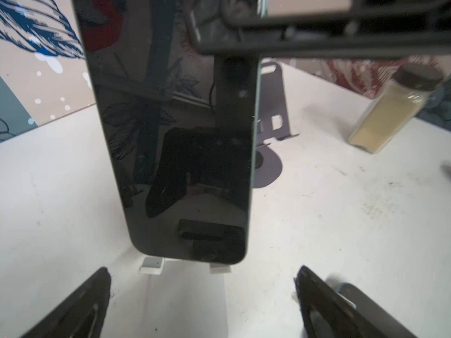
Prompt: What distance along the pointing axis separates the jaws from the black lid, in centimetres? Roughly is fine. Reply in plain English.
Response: The remaining forward travel before the fingers are even with the black lid is 17 cm.

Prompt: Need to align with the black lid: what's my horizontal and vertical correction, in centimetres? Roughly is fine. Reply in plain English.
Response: Aligning the claw with the black lid in the gripper's own frame takes 25 cm right and 8 cm up.

